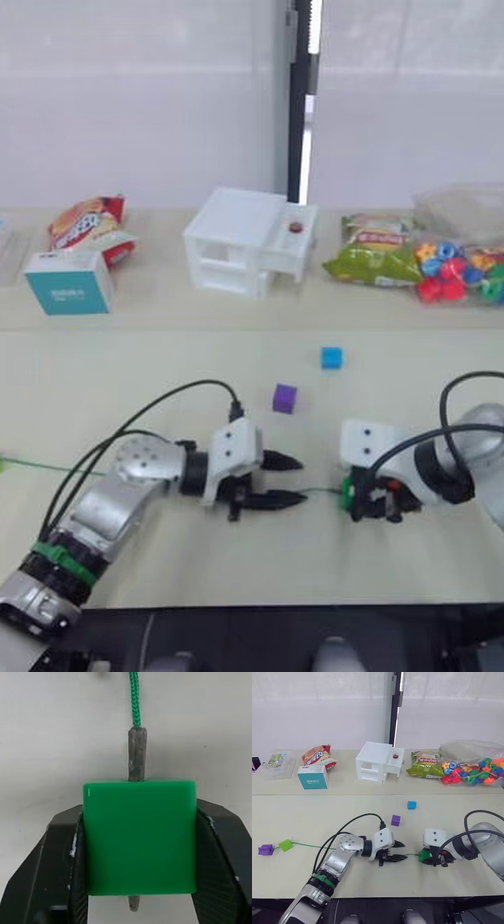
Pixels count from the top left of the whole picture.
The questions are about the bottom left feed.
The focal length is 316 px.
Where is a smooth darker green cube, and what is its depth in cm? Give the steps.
Pixel: (140, 835)
Opposite edges: (139, 782), (142, 894)
Size in pixels = √((142 - 139)² + (894 - 782)²) = 112 px
Real size ≈ 2.9 cm
Distance from the camera = focal length · real size / size in pixels = 316 · 2.9 / 112 = 8.2 cm
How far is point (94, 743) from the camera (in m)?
0.10
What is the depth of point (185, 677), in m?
0.10
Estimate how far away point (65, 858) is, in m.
0.07
